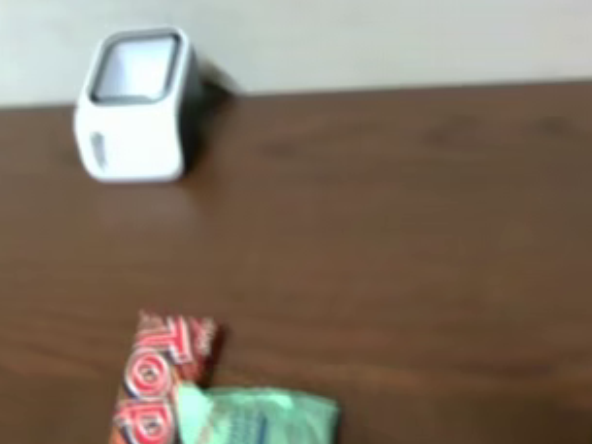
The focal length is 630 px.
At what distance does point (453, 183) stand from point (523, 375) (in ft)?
0.557

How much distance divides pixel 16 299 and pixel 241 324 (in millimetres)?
164

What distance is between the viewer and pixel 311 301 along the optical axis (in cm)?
38.6

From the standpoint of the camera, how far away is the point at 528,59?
55.1 cm

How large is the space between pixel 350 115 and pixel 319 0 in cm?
10.3

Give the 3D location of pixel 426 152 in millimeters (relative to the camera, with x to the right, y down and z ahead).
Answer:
(101, -55, 495)

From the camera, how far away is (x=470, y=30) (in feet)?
1.786

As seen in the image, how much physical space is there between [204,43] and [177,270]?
26.0 cm

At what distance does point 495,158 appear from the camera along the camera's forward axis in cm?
47.6

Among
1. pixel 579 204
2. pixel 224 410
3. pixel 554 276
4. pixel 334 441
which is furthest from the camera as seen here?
pixel 579 204

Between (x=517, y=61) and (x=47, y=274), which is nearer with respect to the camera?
(x=47, y=274)

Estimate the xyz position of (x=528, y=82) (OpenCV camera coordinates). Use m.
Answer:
(0.204, -0.123, 0.559)

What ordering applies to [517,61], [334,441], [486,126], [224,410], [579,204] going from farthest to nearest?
[517,61] → [486,126] → [579,204] → [334,441] → [224,410]

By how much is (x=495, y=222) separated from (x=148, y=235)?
0.243 metres

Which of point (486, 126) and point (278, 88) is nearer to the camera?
point (486, 126)

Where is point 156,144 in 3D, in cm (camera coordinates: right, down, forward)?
(-10.9, -6.1, 48.6)

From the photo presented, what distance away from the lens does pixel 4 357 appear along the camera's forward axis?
38.0cm

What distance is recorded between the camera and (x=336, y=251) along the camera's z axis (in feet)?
1.372

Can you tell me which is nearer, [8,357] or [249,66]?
[8,357]

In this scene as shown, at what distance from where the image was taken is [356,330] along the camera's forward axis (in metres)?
0.363

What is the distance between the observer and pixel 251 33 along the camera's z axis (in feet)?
1.890

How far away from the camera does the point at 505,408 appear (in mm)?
312

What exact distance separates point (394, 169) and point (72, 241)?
24.8 centimetres
